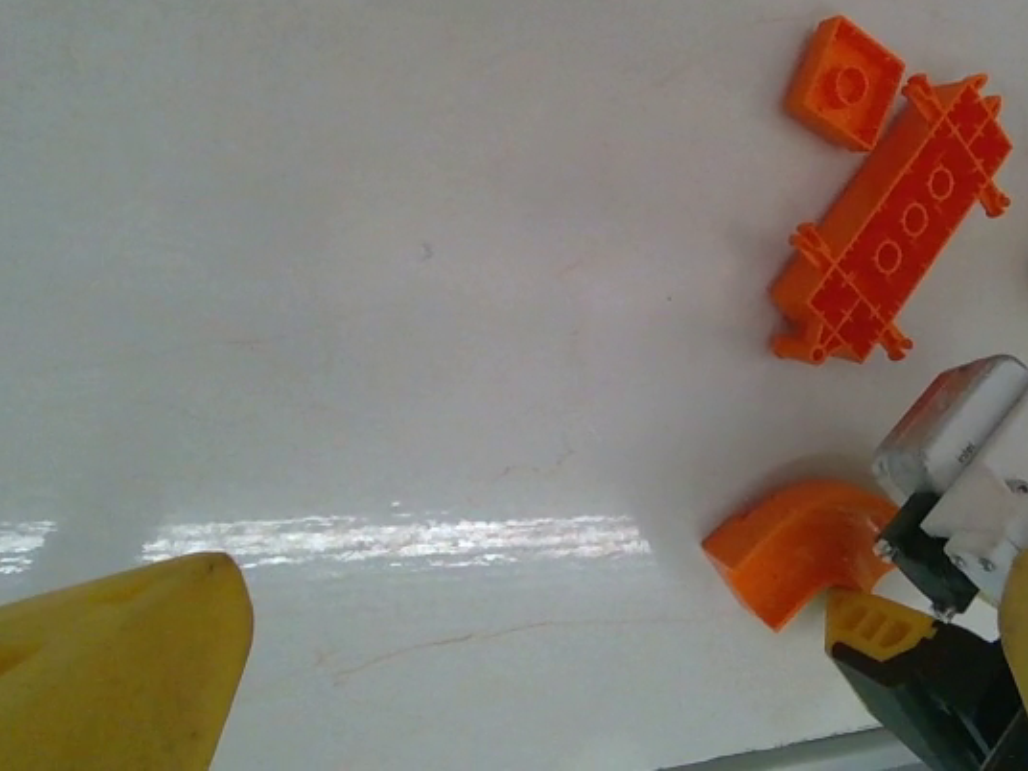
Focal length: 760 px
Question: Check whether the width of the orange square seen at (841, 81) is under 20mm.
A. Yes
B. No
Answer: B. No

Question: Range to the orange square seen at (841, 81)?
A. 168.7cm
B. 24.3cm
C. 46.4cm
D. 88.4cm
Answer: B. 24.3cm

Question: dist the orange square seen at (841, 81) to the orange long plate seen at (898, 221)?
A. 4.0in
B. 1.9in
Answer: B. 1.9in

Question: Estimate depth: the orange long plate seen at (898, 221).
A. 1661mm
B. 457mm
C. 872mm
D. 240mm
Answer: D. 240mm

